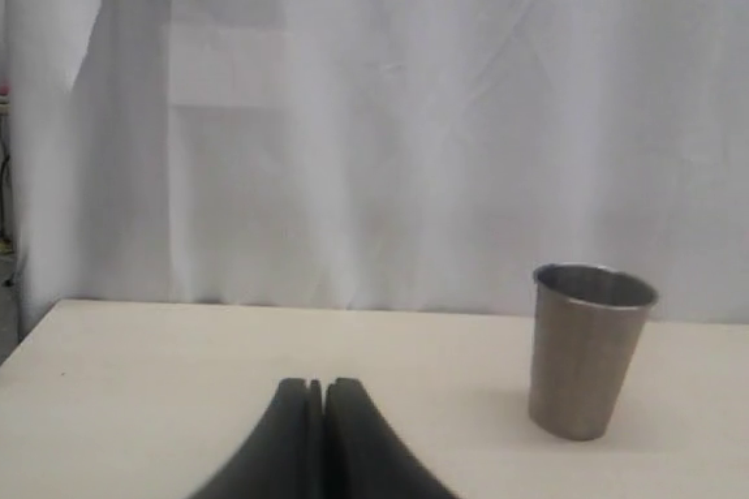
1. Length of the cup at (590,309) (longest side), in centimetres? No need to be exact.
14cm
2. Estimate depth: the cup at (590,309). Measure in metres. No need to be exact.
0.45m
